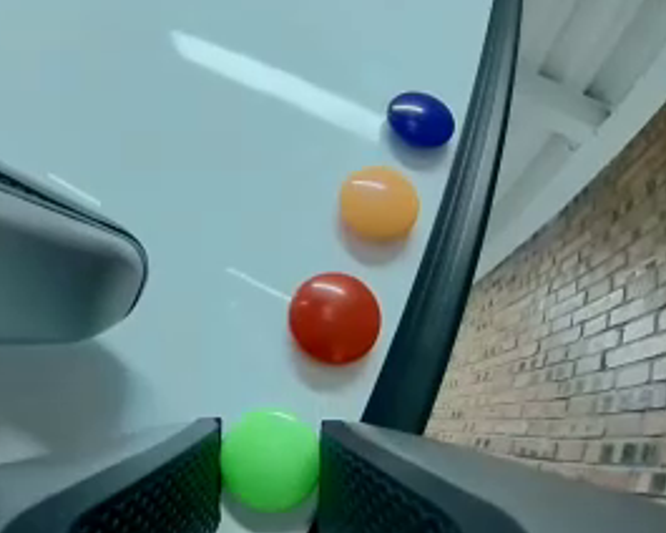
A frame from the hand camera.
**Checking: how far is the surface at <94, 96> from my camera right now? Answer in a sentence.**
From the viewpoint of this photo, the surface at <94, 96> is 14.4 centimetres away.

**Quick one: the surface at <272, 300> nearer the lens than the surface at <584, 262>?**
yes

**does the surface at <456, 214> sit closer to the lens than the surface at <204, 476> does**
no

